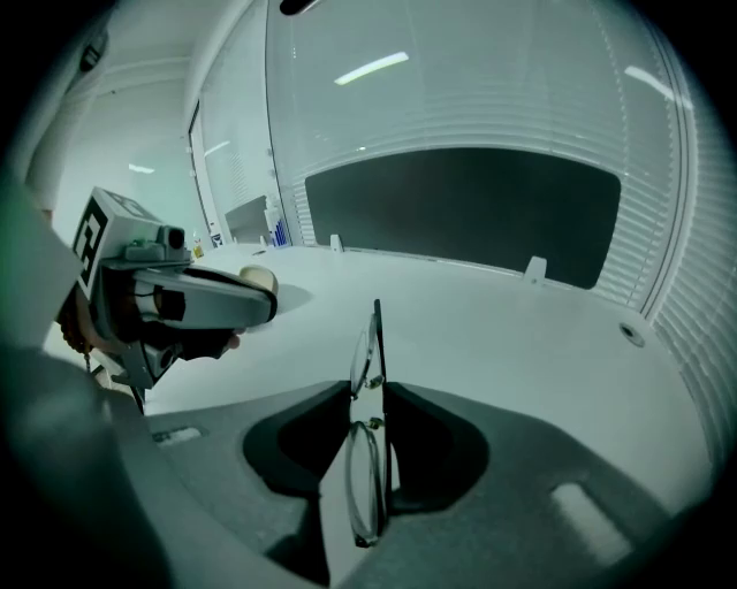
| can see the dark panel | Yes |
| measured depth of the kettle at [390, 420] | Not found |
